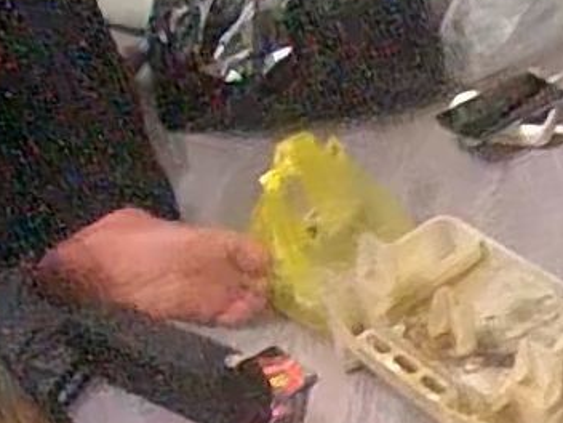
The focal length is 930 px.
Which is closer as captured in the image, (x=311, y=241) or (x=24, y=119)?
(x=311, y=241)

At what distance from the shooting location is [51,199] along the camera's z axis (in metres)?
1.073

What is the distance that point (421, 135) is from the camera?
3.650 ft

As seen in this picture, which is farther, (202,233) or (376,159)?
(376,159)

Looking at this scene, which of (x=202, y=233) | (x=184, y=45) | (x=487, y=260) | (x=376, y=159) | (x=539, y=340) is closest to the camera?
(x=539, y=340)

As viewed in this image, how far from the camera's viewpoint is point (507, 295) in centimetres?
78.6

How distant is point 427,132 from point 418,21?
7.02 inches

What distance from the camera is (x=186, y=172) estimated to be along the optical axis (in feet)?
4.074

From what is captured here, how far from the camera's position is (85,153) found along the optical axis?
41.49 inches

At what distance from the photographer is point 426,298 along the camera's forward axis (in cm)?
82.0

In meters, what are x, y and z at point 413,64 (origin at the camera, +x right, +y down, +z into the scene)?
(0.178, -0.196, 1.251)

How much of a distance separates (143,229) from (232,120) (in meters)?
0.378

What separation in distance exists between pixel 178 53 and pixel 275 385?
0.560 m

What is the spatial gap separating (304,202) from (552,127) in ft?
1.224

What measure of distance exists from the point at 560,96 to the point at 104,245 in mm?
581

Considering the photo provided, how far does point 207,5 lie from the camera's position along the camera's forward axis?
1.208 m

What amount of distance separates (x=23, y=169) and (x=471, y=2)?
0.581m

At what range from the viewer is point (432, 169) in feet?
3.579

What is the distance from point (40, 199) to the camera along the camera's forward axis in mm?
1073

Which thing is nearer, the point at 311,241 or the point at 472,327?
the point at 472,327

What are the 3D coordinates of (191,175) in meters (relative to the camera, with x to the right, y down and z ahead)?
(-0.116, -0.046, 1.244)

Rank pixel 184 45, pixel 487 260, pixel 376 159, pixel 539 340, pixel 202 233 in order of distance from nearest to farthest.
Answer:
pixel 539 340 < pixel 487 260 < pixel 202 233 < pixel 376 159 < pixel 184 45

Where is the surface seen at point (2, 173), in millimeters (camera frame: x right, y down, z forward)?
(-299, -38, 1049)
